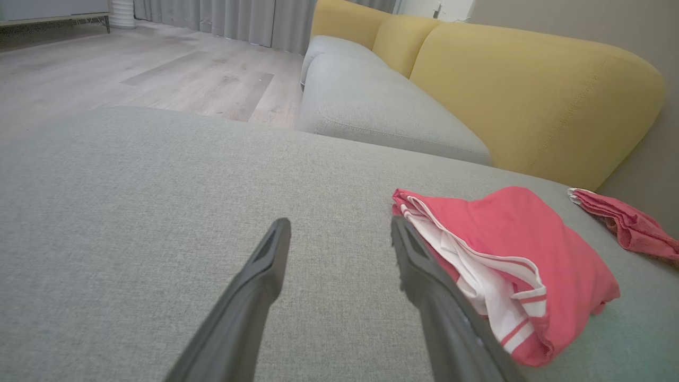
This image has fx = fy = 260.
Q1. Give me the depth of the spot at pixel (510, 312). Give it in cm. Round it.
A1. 20

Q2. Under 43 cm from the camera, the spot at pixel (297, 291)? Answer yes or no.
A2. Yes.

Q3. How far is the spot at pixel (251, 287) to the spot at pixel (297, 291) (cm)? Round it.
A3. 14

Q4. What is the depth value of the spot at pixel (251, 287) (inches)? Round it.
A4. 3

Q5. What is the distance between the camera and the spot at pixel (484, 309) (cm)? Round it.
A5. 21

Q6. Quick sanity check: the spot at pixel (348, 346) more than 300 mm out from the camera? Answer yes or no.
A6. No.

